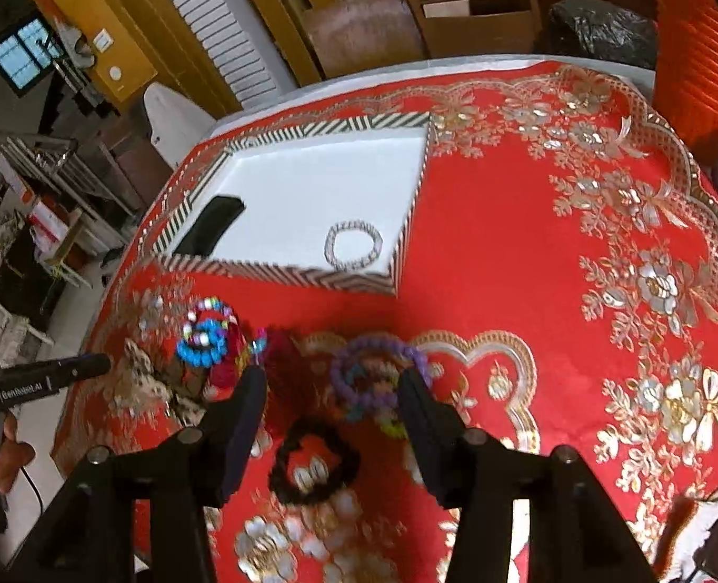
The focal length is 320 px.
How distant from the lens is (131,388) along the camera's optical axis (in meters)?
0.297

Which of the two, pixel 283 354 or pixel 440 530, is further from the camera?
pixel 283 354

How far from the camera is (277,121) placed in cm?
51.8

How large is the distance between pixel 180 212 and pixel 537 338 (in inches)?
17.61

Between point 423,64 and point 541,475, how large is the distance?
0.645 metres

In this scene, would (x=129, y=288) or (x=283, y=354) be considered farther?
(x=129, y=288)

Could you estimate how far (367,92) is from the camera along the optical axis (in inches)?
18.78

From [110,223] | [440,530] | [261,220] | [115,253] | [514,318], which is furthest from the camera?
[115,253]

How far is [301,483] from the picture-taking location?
200 millimetres

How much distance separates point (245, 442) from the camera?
0.086 m

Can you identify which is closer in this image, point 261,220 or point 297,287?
point 297,287

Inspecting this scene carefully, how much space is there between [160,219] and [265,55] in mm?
880

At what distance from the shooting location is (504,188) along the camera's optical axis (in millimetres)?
283

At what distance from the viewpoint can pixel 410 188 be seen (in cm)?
31.5

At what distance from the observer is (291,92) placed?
0.593 metres

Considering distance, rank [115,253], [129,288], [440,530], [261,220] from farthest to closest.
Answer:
1. [115,253]
2. [129,288]
3. [261,220]
4. [440,530]

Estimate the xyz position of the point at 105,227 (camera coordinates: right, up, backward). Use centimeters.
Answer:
(-192.8, 50.1, -186.7)

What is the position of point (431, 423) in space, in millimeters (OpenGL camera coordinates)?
(22, -39, -88)

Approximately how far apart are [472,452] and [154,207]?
0.649 meters

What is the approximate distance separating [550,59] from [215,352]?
2.157 ft

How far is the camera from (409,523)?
167 millimetres

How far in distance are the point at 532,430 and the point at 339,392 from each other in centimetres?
14.0

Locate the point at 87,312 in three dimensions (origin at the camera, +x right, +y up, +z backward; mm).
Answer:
(-2130, -169, -1871)
